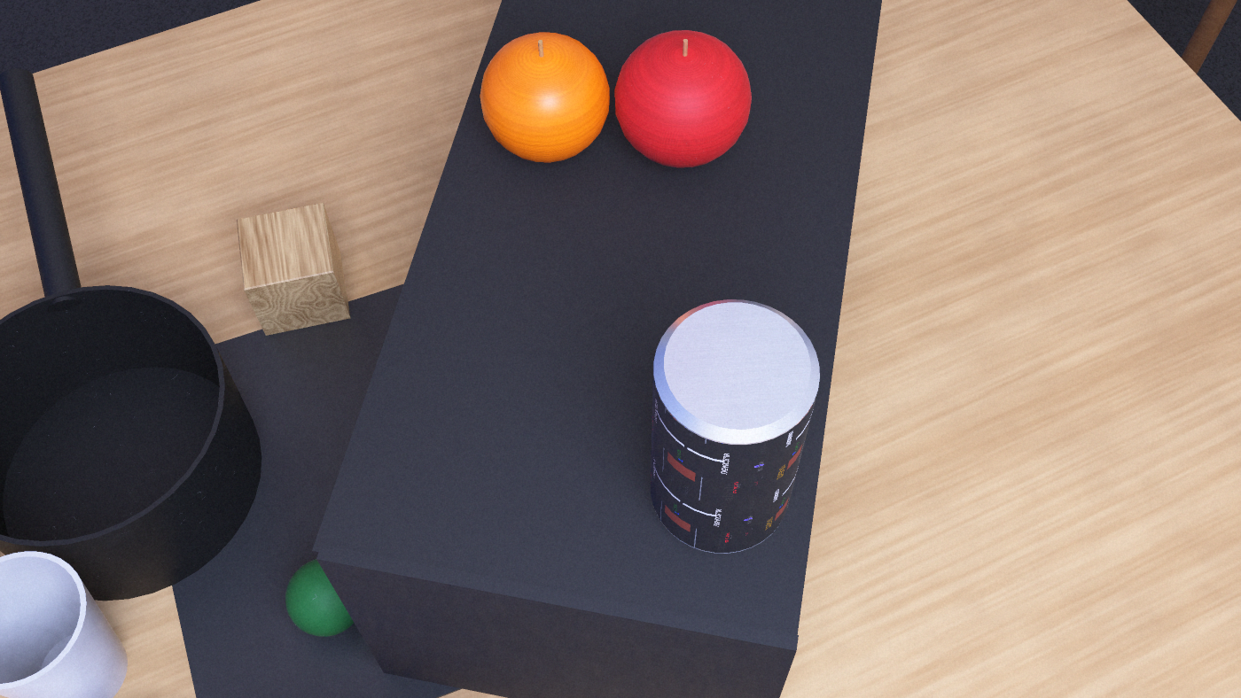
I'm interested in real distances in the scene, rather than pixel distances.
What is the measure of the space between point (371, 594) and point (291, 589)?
5.28 inches

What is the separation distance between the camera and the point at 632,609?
1.884 feet

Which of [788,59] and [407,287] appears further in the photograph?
[788,59]

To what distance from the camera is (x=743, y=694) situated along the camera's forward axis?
2.090 feet

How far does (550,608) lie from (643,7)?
0.38 metres

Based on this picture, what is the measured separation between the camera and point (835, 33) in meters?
0.76

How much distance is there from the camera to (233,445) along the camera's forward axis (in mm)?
754

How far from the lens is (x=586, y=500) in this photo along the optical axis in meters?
0.60

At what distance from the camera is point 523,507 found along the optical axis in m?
0.60

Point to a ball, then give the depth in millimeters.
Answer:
(316,602), 724 millimeters

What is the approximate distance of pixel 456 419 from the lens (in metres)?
0.62

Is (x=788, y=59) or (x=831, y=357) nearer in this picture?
(x=831, y=357)

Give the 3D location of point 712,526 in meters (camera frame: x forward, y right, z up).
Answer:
(0.558, 0.040, -0.078)

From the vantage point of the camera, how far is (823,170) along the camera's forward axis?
702 mm

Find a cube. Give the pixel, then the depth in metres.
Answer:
(292, 268), 0.823 metres

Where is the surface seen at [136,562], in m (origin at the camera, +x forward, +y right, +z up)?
(0.733, -0.280, -0.124)

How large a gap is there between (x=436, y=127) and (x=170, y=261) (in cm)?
21.8

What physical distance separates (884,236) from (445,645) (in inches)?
17.23

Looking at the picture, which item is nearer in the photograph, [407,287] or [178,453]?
[407,287]
